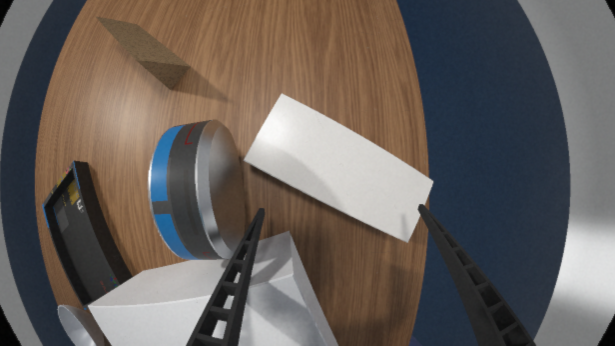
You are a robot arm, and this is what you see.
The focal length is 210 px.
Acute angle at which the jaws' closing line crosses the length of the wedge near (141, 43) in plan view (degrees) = 39
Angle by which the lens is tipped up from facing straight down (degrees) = 6
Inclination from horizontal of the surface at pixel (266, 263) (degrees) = 90
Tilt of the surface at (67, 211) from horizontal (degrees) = 0
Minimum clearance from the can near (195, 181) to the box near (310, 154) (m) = 0.006
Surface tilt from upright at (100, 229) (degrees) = 0
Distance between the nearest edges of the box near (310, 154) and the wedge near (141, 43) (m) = 0.102
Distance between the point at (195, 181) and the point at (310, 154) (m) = 0.084
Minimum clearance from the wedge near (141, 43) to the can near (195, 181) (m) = 0.068
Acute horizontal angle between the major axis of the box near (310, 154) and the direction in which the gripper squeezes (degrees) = 28
